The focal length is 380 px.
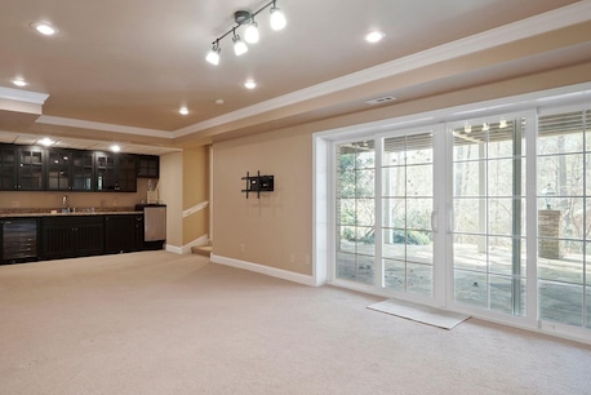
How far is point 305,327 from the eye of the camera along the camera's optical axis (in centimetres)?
365

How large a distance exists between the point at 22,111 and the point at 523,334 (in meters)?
6.19

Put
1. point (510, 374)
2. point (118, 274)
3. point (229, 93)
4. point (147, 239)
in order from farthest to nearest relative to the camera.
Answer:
1. point (147, 239)
2. point (118, 274)
3. point (229, 93)
4. point (510, 374)

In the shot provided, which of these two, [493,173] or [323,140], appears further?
[323,140]

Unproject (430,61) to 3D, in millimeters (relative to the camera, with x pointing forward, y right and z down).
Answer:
(3571, 1248, -1266)

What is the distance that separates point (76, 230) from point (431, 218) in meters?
6.93

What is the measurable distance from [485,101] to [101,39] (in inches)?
141

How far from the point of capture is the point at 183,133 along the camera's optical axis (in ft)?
23.3

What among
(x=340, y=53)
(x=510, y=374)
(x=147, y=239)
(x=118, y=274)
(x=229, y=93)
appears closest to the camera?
(x=510, y=374)

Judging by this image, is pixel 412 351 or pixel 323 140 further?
pixel 323 140

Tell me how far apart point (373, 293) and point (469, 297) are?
1.16m

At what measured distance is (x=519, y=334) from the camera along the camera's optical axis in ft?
11.5

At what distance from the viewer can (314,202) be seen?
17.6 ft

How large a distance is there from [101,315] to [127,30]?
2856mm

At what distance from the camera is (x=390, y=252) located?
15.6 ft

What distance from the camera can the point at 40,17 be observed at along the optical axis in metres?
2.77

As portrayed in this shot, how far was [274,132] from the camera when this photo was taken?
6008mm

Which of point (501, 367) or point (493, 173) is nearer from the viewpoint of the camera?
point (501, 367)

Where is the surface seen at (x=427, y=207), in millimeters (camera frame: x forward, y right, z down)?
(4408, 1519, 113)

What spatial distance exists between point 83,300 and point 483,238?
15.3 ft

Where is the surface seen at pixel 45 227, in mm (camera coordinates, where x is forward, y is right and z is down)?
(7187, -4923, 598)

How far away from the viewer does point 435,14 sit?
2.87 metres

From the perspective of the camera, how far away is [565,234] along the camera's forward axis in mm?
3508
